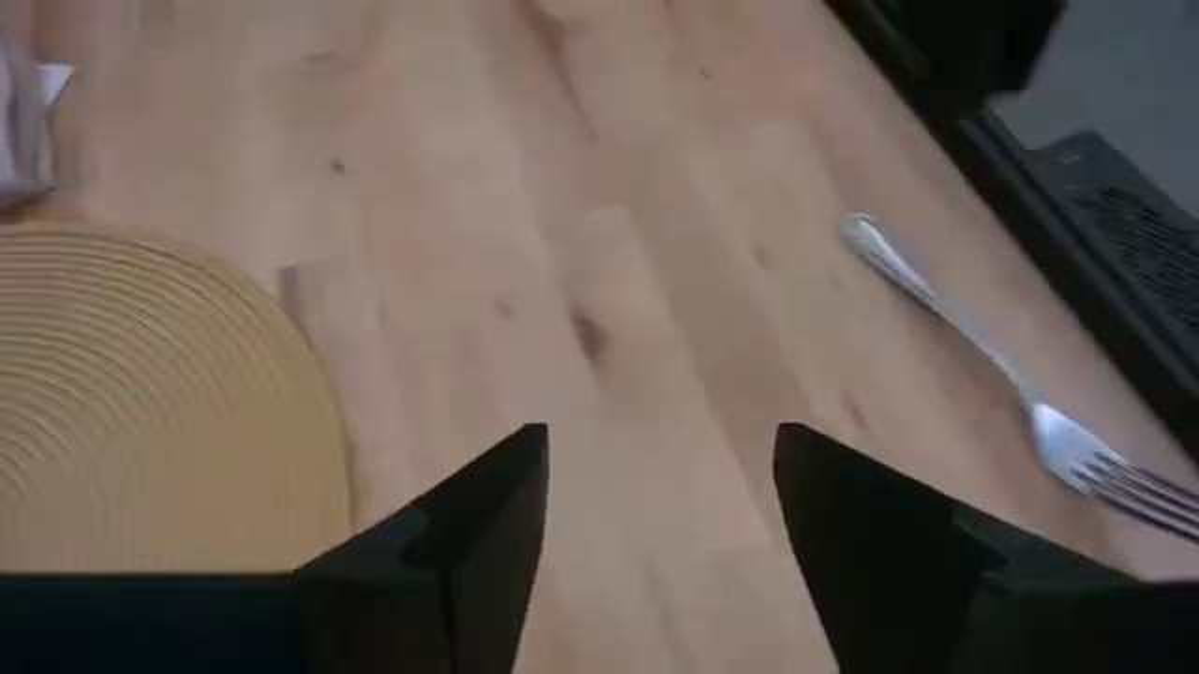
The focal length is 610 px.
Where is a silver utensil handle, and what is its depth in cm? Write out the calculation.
Location: (868, 242)
Opposite edges: (846, 217), (1028, 398)
Apparent size = √((1028 - 846)² + (398 - 217)²) = 257 px
Actual size ≈ 11.9 cm
Depth = focal length × actual size / apparent size = 610 × 11.9 / 257 = 28.2 cm
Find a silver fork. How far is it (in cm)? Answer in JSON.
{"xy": [1080, 459], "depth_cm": 25.4}
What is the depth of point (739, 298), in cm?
29.3
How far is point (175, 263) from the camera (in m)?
0.302
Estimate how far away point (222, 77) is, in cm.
36.6
